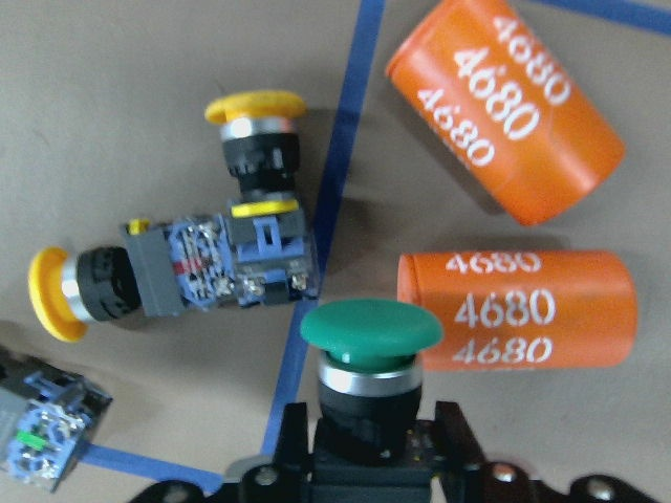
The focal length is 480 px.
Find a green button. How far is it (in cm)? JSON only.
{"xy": [369, 334], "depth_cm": 12.4}
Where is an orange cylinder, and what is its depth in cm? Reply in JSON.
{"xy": [514, 309], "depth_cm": 16.8}
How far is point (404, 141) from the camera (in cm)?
20.5
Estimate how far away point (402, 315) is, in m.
0.136
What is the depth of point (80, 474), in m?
0.221
